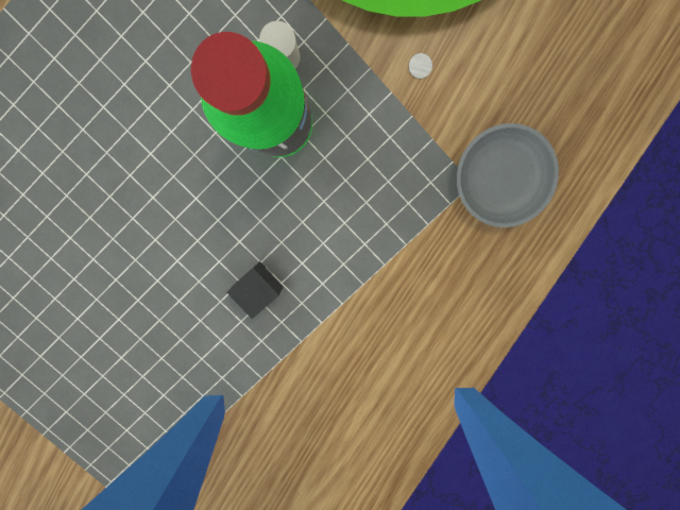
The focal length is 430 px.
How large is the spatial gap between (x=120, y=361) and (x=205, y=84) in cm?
28.0

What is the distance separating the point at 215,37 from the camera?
0.554 feet

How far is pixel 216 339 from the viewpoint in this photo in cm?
35.9

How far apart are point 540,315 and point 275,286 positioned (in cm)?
101.1

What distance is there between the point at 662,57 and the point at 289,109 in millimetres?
303

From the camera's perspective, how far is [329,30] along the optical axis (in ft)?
1.04

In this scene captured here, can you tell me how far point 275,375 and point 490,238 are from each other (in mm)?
213

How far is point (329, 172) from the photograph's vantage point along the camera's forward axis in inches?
13.23

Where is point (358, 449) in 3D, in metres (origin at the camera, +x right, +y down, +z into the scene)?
(0.017, 0.173, 0.380)

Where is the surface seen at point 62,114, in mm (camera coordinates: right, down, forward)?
(-211, -107, 325)

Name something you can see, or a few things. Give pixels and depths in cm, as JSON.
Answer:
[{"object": "bottle", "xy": [245, 87], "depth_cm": 17.2}, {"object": "cylinder", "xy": [282, 39], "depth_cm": 28.2}, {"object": "coin", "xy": [420, 66], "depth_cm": 32.1}, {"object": "block", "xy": [255, 290], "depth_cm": 32.3}, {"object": "bowl", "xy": [507, 175], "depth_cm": 33.5}]

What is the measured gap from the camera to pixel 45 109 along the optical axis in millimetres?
325

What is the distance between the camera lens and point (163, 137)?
329mm

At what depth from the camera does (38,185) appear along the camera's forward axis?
0.33 metres

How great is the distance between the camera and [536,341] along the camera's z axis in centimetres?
115.9

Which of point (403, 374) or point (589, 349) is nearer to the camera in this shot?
point (403, 374)

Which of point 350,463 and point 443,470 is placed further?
point 443,470

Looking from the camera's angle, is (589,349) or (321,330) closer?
(321,330)
